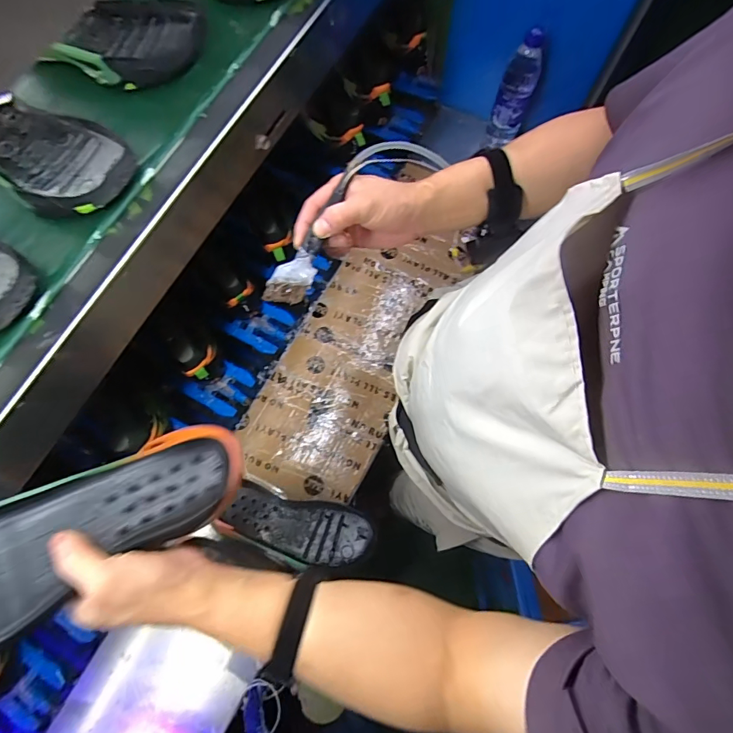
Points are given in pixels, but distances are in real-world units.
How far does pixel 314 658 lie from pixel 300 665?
12 mm

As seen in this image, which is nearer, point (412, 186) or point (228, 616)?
point (228, 616)

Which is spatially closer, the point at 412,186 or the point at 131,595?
the point at 131,595

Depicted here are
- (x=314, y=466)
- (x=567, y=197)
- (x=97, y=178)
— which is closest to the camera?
(x=567, y=197)

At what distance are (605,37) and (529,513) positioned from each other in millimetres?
1014

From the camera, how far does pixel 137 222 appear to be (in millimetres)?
467

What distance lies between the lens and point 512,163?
0.45m

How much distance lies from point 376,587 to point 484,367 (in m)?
0.23

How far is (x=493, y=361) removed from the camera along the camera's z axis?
10.93 inches

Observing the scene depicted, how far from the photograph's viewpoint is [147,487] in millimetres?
394

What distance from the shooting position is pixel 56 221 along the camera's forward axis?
1.452 ft

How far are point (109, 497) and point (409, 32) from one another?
114.7 cm

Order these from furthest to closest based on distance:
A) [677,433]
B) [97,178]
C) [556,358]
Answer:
[97,178] → [556,358] → [677,433]

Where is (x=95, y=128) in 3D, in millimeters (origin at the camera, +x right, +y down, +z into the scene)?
(-287, -252, 453)

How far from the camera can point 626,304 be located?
0.720ft

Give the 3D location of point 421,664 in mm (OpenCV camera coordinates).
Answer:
(43, 233, 334)

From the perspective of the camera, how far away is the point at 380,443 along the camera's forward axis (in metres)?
0.75

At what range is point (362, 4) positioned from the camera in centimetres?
60.4

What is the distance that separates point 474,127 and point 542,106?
0.15m

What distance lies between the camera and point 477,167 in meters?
0.45

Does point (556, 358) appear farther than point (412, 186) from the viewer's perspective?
No

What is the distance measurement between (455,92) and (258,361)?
2.604ft

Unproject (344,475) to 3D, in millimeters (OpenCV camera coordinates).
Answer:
(-38, 189, 742)
